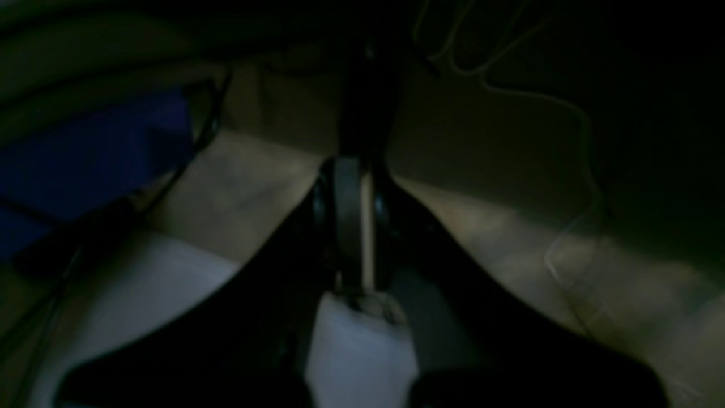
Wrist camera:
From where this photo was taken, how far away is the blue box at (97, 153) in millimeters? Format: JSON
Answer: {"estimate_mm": 165}
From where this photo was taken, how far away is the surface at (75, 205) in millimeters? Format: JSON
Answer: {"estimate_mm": 162}
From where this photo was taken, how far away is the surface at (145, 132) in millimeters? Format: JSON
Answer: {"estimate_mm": 184}
